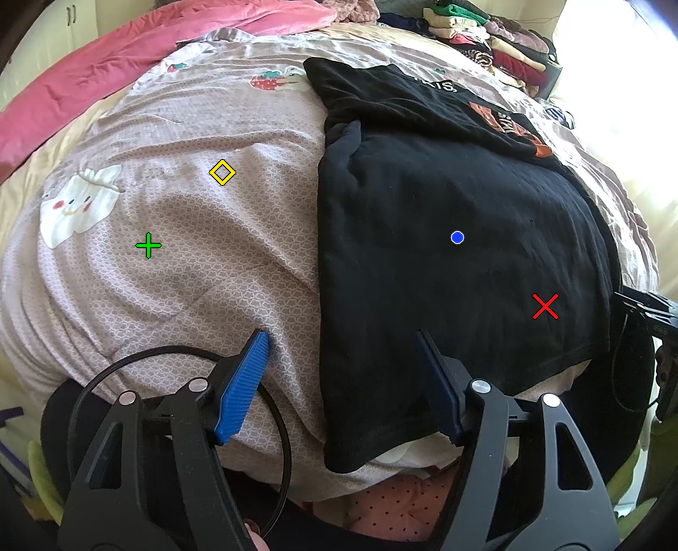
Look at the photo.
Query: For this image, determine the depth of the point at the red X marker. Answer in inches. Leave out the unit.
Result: 6.0
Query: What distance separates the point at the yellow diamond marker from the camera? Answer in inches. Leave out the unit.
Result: 6.1
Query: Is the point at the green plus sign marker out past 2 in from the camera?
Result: yes
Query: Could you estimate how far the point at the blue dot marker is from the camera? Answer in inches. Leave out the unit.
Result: 5.9
